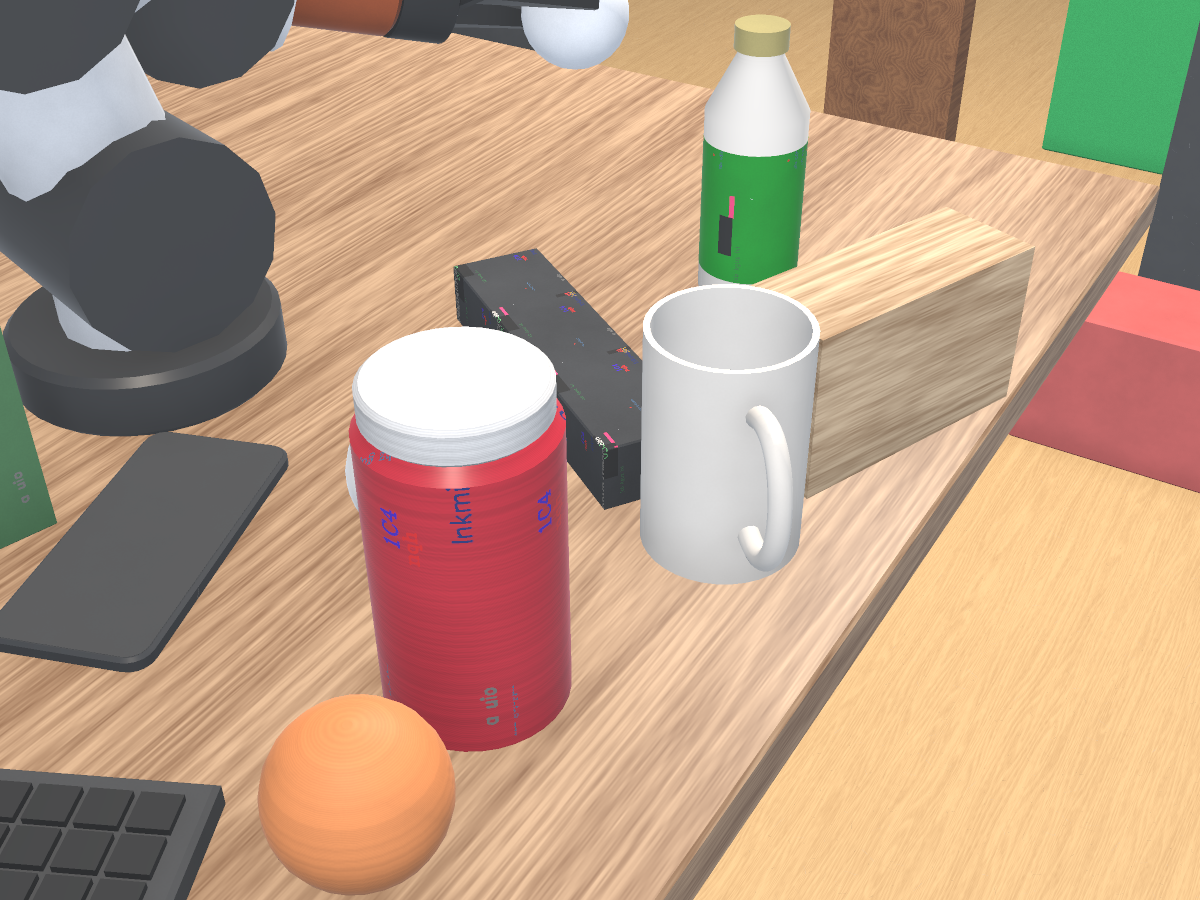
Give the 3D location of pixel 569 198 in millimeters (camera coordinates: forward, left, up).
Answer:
(942, 20, 168)

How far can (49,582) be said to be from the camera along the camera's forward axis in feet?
2.006

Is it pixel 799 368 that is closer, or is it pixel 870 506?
pixel 799 368

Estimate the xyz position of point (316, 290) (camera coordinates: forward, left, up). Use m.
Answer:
(0.841, 0.169, 0.095)

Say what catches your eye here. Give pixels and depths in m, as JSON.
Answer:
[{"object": "block", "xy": [907, 336], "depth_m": 0.660}, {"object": "phone", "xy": [141, 553], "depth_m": 0.627}]

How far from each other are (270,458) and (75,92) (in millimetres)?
189

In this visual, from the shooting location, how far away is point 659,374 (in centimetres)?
57.6

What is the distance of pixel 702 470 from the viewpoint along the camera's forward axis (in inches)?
23.12

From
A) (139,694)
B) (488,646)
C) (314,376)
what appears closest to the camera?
(488,646)

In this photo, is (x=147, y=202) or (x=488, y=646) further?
(x=147, y=202)

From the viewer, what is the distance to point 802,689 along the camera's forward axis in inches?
22.36

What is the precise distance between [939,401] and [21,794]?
0.452 m

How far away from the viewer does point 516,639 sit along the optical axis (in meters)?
0.507

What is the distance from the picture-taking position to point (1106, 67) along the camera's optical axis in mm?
2674

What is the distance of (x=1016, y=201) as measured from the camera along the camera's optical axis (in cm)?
93.5

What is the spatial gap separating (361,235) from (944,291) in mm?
399

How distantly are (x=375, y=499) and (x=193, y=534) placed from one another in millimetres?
195

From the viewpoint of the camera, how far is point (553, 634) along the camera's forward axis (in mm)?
523
